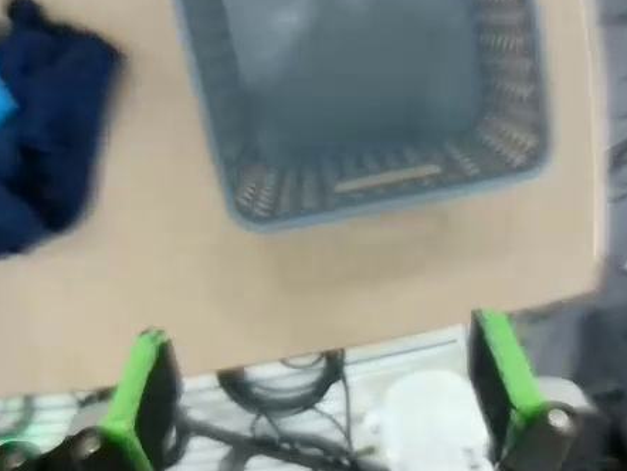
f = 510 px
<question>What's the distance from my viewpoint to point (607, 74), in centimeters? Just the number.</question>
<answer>128</answer>
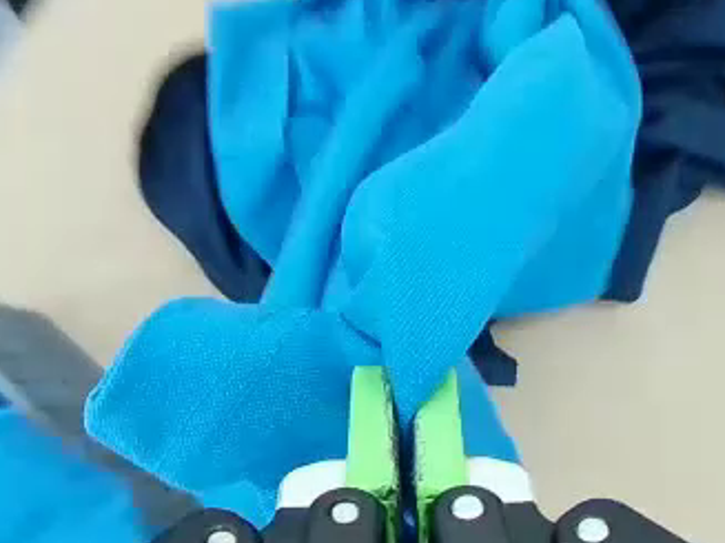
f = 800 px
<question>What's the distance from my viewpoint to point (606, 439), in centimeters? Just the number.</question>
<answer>41</answer>
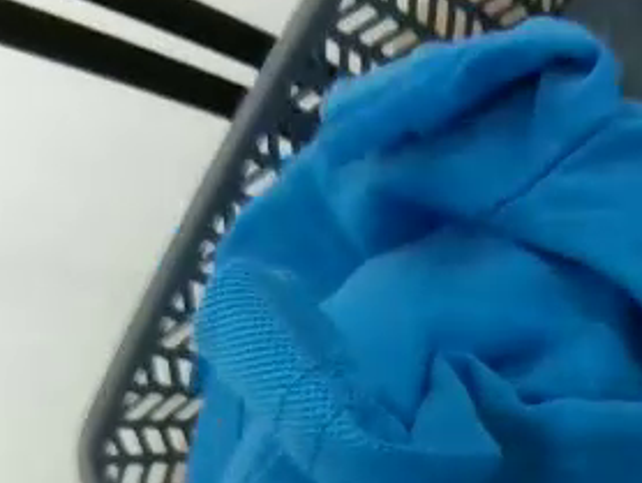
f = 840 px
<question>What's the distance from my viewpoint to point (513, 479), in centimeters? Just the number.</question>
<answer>13</answer>
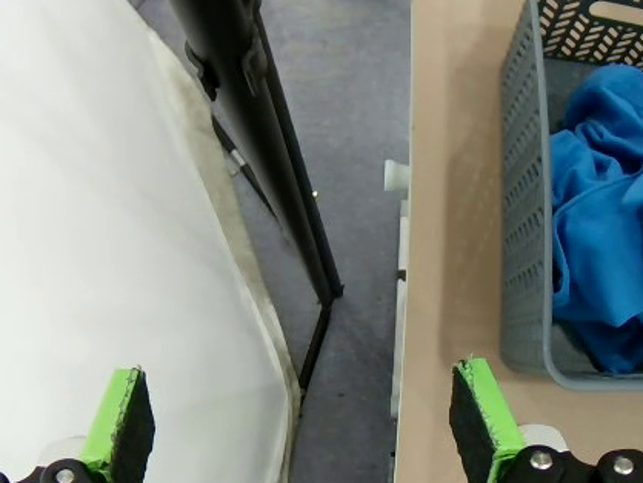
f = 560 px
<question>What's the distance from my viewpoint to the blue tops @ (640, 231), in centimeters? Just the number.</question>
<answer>31</answer>
